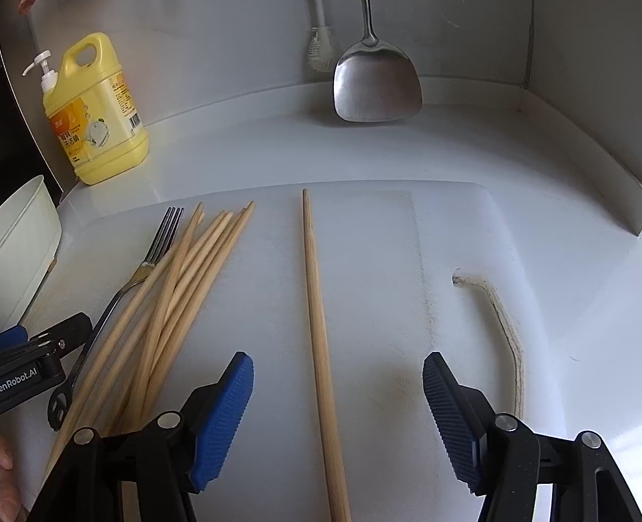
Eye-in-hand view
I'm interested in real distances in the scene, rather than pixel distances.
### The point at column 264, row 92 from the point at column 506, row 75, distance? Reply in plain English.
I get 329 mm.

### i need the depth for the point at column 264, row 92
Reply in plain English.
About 368 mm from the camera.

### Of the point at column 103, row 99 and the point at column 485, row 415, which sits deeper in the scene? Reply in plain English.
The point at column 103, row 99 lies farther out.

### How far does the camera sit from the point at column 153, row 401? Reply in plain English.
Depth: 122 mm.

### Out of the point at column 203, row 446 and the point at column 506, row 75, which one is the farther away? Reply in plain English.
The point at column 506, row 75 is deeper.

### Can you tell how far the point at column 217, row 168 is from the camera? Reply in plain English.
Approximately 301 mm.

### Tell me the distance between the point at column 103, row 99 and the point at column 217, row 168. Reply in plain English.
Looks like 214 mm.

